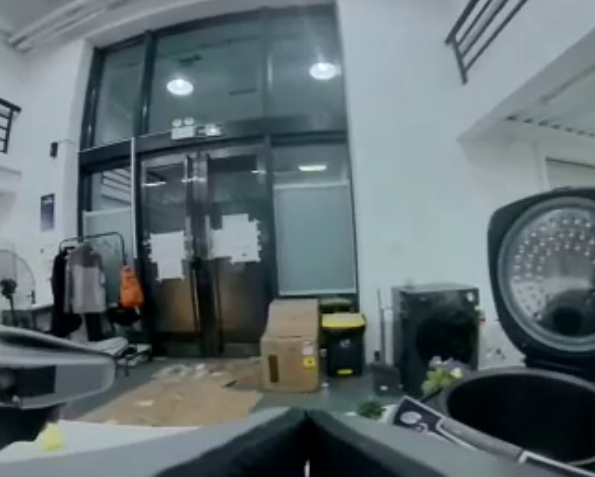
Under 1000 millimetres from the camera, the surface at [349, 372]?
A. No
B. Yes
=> A.
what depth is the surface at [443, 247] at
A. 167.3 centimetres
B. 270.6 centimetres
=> B.
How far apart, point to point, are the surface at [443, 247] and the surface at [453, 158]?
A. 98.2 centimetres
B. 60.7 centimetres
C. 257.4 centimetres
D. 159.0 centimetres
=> A.
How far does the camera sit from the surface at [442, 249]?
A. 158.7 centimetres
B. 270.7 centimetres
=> B.
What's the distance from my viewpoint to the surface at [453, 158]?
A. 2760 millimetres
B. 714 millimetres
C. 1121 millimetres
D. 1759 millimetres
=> A.
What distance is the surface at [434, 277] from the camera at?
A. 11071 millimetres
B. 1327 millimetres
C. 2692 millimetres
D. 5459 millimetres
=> C.
